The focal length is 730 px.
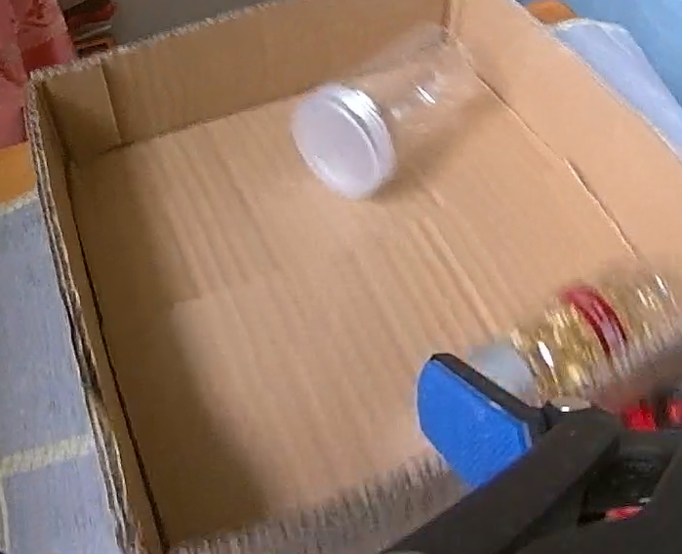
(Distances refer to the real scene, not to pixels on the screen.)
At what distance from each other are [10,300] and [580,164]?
0.29 meters

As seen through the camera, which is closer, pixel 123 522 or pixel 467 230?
pixel 123 522

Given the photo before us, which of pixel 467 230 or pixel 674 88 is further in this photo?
pixel 674 88

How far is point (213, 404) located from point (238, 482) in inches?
1.38

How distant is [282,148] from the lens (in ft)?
1.24

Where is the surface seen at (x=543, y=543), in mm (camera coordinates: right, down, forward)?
(22, 28, 70)

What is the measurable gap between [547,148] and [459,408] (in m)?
0.27

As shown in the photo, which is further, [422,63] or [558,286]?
[422,63]

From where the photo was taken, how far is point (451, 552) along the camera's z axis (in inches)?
2.76

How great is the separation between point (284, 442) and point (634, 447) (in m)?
0.20

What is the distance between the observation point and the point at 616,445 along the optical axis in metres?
0.10

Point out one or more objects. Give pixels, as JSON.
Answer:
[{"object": "small glass bottle", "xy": [593, 322]}, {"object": "cardboard box", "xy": [93, 285]}, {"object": "clear plastic jar", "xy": [381, 120]}]

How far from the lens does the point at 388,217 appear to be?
1.137ft

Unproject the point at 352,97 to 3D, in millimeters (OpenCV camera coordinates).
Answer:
(6, -81, 324)

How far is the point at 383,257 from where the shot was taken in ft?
1.09

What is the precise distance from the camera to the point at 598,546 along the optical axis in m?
0.07

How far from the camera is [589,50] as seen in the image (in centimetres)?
45.2

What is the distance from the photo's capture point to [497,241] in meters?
0.34
